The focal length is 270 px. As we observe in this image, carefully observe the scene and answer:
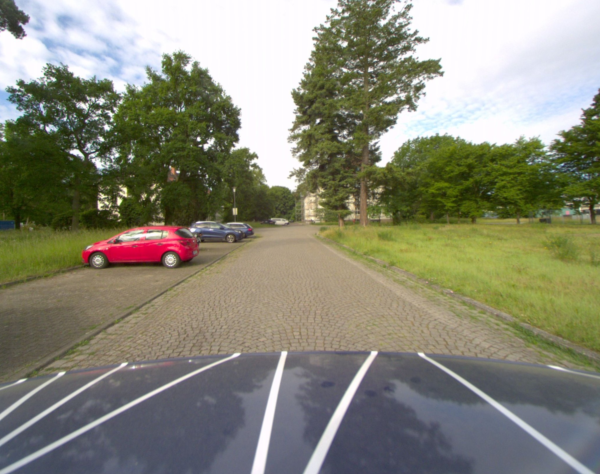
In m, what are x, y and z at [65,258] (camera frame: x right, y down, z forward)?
(-8.41, 0.76, 9.11)

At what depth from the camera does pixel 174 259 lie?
9008mm

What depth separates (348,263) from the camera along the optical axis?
10338 millimetres

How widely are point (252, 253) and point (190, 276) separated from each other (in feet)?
17.0

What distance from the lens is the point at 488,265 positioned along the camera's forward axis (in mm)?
8494

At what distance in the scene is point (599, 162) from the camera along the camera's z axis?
24083 millimetres

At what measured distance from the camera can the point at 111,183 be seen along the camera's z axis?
24293 millimetres

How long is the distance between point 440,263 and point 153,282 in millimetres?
8805

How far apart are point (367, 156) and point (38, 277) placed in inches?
1156

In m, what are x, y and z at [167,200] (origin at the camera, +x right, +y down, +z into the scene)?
(-17.92, -4.92, 34.48)

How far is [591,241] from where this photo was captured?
14.0 meters

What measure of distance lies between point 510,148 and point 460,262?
3041 cm

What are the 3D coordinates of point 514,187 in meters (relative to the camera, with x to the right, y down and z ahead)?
(24.54, -5.78, 31.98)

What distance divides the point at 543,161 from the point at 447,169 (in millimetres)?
9189

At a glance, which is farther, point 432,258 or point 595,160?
point 595,160

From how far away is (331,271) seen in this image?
8.60m

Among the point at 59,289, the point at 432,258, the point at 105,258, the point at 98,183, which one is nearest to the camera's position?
the point at 59,289

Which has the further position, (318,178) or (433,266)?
(318,178)

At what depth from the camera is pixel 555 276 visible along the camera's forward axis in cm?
663

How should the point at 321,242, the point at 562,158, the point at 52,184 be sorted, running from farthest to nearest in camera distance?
the point at 562,158 > the point at 52,184 > the point at 321,242

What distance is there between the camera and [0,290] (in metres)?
6.39

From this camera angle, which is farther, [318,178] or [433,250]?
[318,178]

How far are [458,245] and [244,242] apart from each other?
1415 cm
